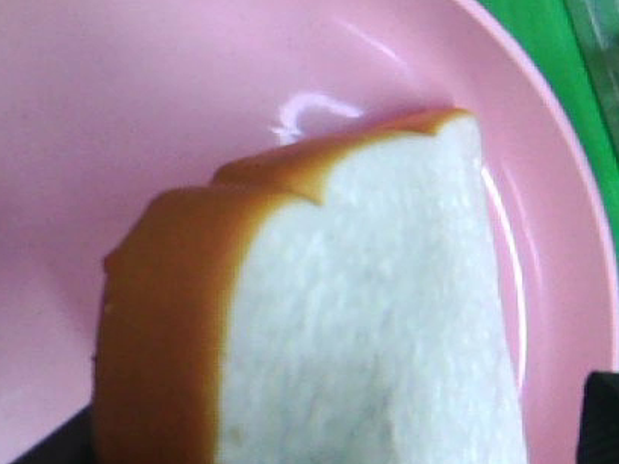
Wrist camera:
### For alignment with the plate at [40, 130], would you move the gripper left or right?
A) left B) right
A) left

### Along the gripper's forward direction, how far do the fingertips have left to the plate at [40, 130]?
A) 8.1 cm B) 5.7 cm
B) 5.7 cm

